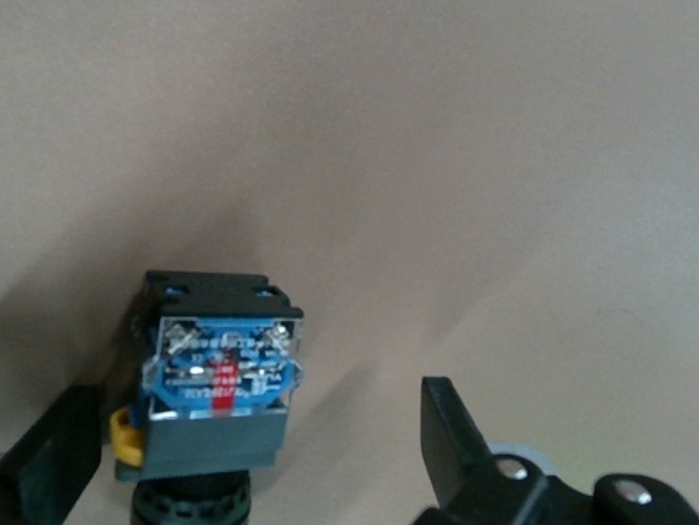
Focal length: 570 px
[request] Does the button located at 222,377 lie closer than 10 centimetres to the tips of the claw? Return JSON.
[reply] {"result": true}
